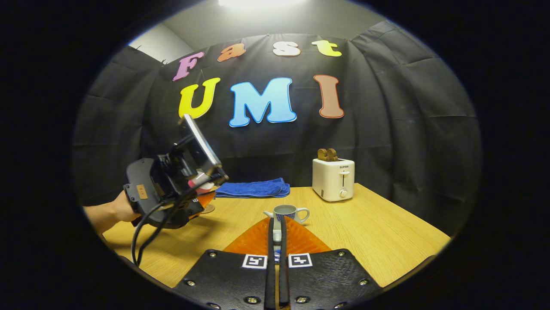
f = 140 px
What is the true 3D distance from pixel (170, 120) to the white toaster seen at (333, 178)?

102.8 centimeters.

Say the depth of pixel (259, 108).

68.9 centimeters.

Under 9.4 centimeters from the camera, the wooden table seen at (378, 234)? True or false?

False.

Say how far pixel (331, 91) is from the folded blue cloth seen at (252, 187).

73.0 centimeters.

